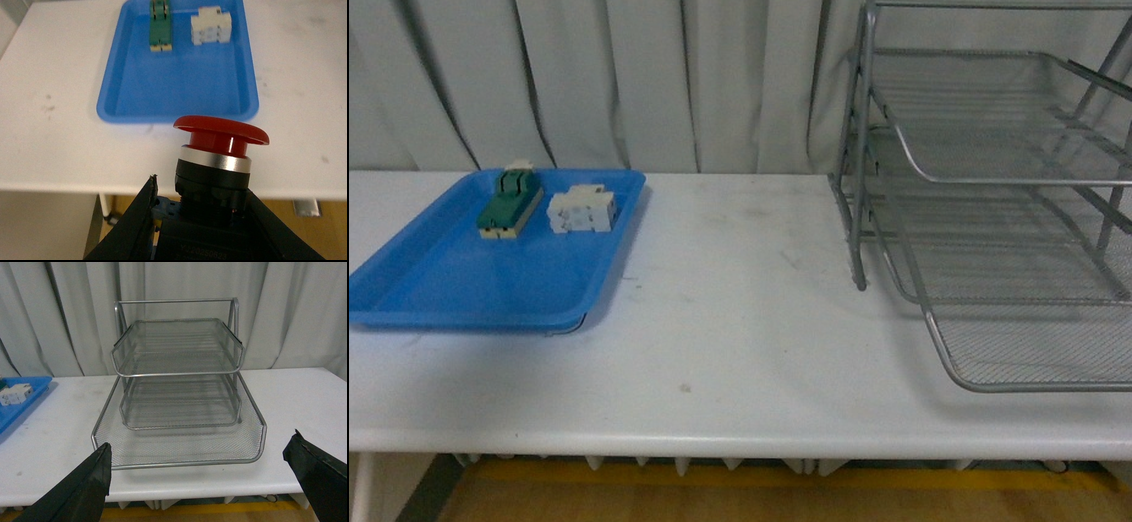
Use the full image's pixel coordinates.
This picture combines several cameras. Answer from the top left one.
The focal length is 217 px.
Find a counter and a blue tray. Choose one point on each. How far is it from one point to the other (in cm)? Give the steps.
Counter: pixel (54, 135), depth ≈ 38.6 cm
Blue tray: pixel (179, 100), depth ≈ 39.0 cm
Gap across the image ≈ 23.2 cm
Depth gap = 39.0 - 38.6 = 0.4 cm
Distance = sqrt(gap across the image^2 + depth gap^2) = sqrt(23.2^2 + 0.4^2) = 23.2 cm
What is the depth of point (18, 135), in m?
0.395
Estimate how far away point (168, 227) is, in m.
0.074
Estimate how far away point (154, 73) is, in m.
0.424
